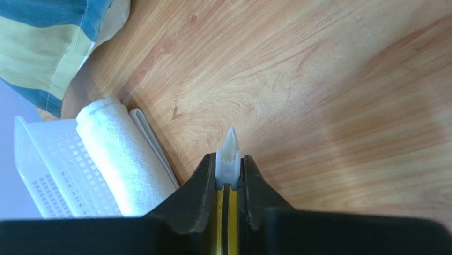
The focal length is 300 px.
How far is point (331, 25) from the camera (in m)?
0.18
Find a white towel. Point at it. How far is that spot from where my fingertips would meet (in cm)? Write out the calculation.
Where the fingertips would meet: at (224, 160), depth ≈ 14.9 cm
White towel: at (122, 147), depth ≈ 35.4 cm
Ahead = object depth - fingertip depth = 35.4 - 14.9 = 20.5 cm
Right of the fingertips ≈ -12.1 cm
Down from the fingertips ≈ 0.8 cm
Distance = sqrt(ahead^2 + right^2 + down^2) = sqrt(20.5^2 + (-12.1)^2 + 0.8^2) = 23.8 cm
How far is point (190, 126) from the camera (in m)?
0.32
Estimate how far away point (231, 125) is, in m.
0.28
